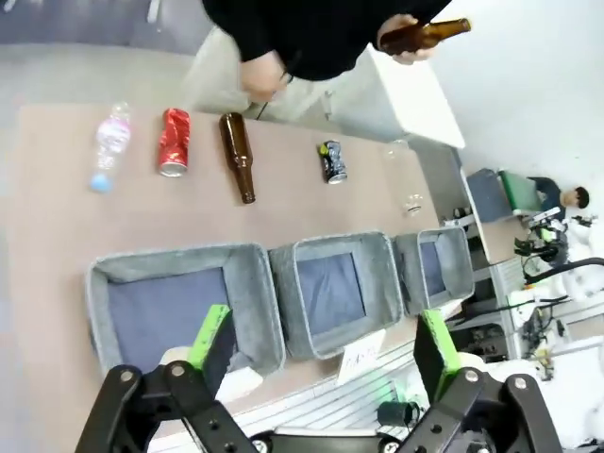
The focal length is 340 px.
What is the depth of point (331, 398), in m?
0.828
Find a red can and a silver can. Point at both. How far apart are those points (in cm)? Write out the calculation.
Red can: pixel (175, 142), depth ≈ 57.8 cm
Silver can: pixel (330, 160), depth ≈ 84.0 cm
Difference in the image plane ≈ 30.2 cm
Depth difference = 84.0 − 57.8 = 26.2 cm
Total distance = √(difference in the image plane² + depth difference²) = √(30.2² + 26.2²) = 40.0 cm
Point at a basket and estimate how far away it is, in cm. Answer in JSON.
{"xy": [460, 265], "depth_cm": 101.9}
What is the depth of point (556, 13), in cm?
169.4
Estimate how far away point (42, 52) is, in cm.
114.2
